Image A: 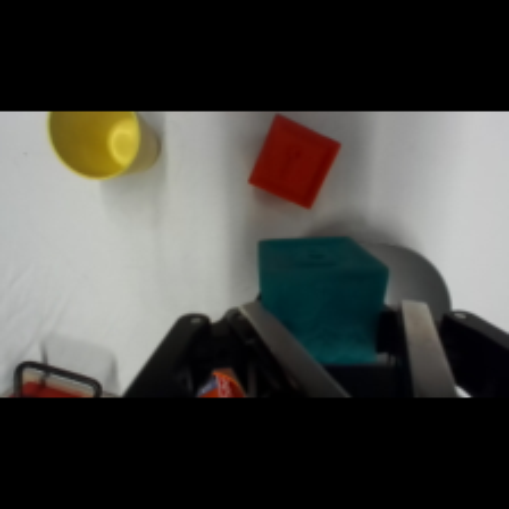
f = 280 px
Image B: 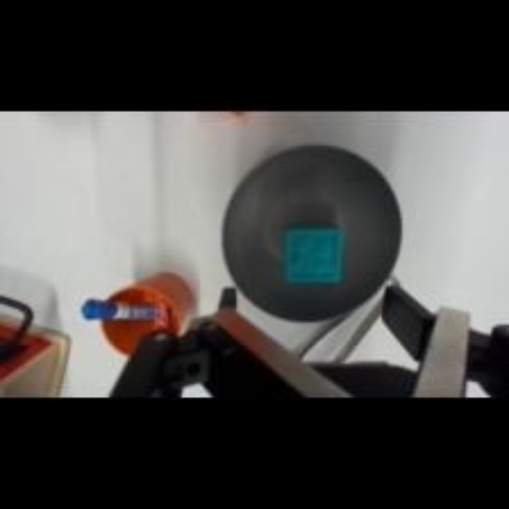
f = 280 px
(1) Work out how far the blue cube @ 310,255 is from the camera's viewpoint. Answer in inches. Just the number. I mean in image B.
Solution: 11.0
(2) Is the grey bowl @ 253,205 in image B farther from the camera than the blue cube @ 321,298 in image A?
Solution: yep
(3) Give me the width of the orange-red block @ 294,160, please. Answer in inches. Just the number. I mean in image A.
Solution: 2.1
